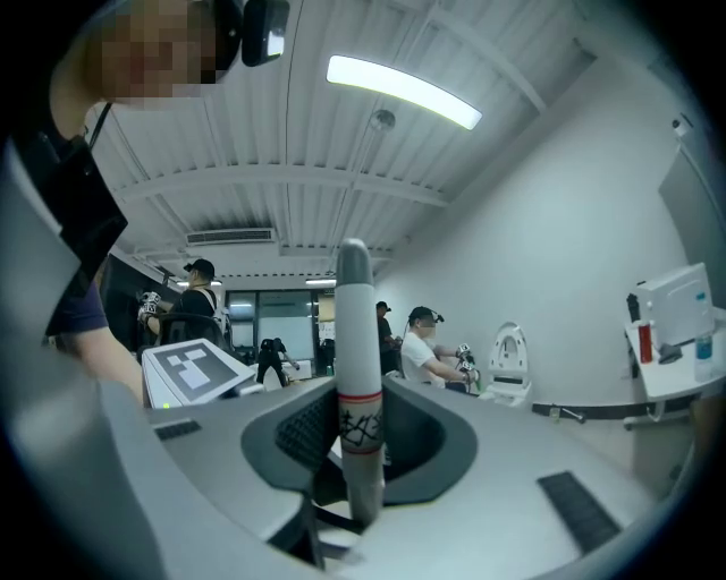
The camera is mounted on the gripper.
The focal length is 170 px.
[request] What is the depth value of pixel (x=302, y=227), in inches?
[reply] Roughly 104.5 inches.
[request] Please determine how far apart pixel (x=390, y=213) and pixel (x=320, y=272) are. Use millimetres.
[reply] I get 2671 millimetres.
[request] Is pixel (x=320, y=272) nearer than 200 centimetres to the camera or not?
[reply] nope
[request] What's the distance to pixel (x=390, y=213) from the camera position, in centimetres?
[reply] 258.8 centimetres or so.
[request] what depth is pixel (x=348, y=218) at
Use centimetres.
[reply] Pixel (x=348, y=218) sits about 258.2 centimetres away.
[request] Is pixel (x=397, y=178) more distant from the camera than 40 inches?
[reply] yep
